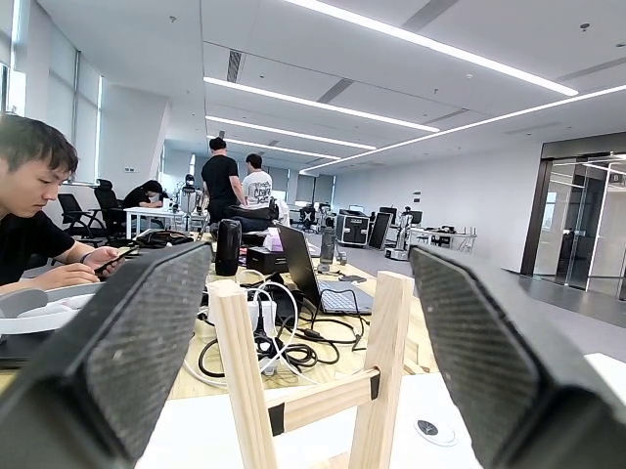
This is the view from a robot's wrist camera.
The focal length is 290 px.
I'd like the distance from the camera to the legs at 241,380.
1. 29.8 cm
2. 55.1 cm
3. 16.1 cm
4. 8.7 cm
3
I'd like the distance from the camera to the spot at pixel 585,400.
1. 7.8 cm
2. 4.4 cm
2
I'd like the distance from the camera to the spot at pixel 324,323.
1. 38.2 cm
2. 75.8 cm
2
I'd like the distance from the camera to the spot at pixel 197,290.
1. 18.7 cm
2. 8.9 cm
3. 2.0 cm
4. 4.2 cm
2
